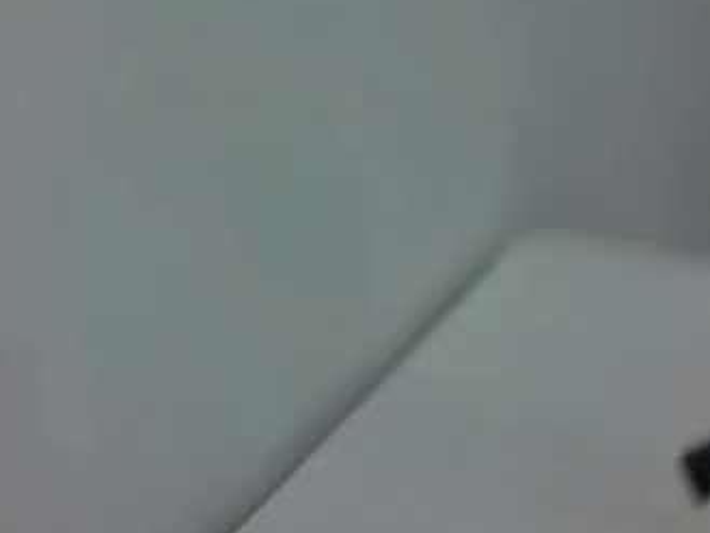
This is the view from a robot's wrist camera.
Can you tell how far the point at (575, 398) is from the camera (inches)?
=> 28.4 inches
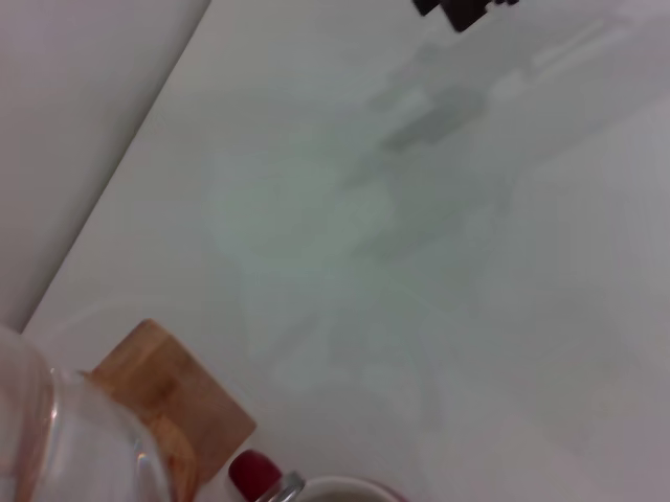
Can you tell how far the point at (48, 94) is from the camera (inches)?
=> 16.8 inches
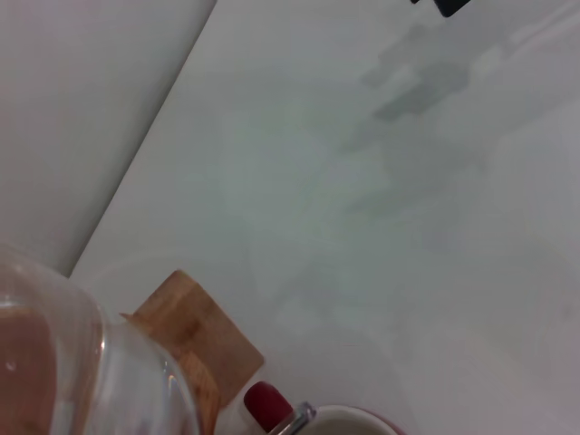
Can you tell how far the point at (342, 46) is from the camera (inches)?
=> 19.5 inches
